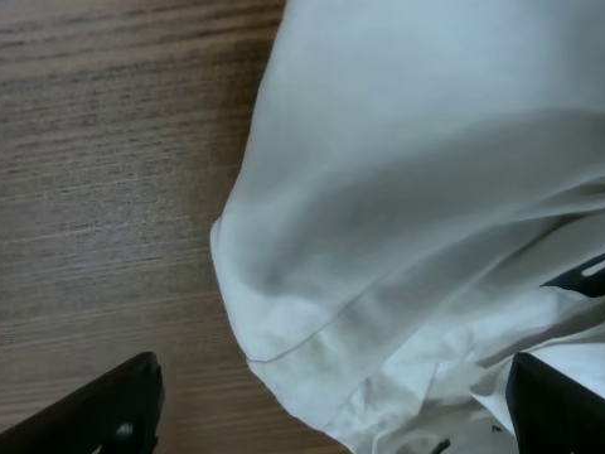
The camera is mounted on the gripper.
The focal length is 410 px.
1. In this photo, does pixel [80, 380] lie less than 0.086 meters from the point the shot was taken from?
no
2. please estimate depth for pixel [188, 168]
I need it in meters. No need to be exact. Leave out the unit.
0.12
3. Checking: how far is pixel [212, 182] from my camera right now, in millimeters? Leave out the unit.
120
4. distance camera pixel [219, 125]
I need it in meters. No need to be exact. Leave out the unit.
0.11
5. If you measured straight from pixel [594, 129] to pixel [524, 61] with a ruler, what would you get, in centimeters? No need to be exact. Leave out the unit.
3
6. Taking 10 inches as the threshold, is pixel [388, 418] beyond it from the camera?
no
